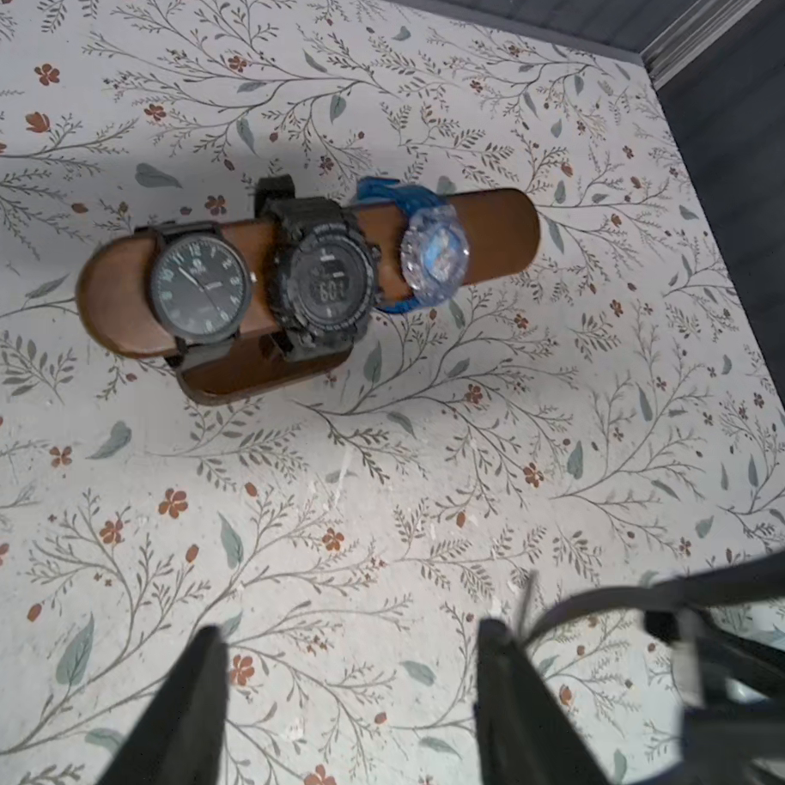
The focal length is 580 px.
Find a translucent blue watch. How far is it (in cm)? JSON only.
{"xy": [435, 250], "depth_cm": 26.8}
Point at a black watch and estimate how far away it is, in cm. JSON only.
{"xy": [199, 286], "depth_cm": 22.4}
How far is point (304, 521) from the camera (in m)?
0.369
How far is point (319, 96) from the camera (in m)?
0.500
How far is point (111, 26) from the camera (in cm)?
43.8
